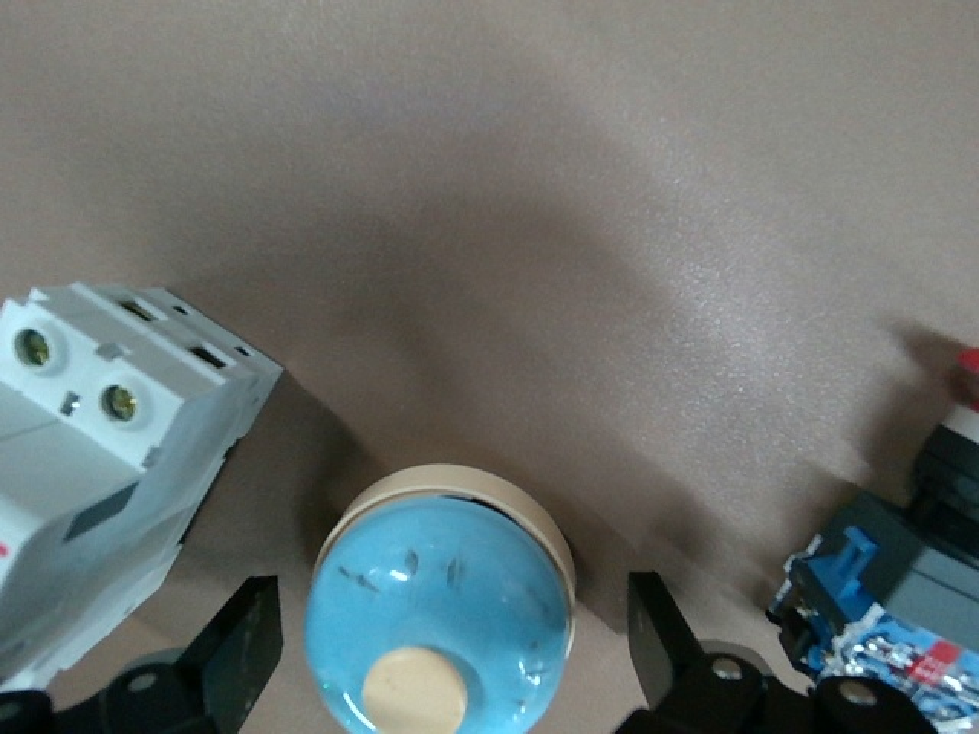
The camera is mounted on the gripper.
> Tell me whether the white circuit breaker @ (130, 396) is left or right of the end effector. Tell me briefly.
Horizontally, the white circuit breaker @ (130, 396) is offset from the gripper to the left.
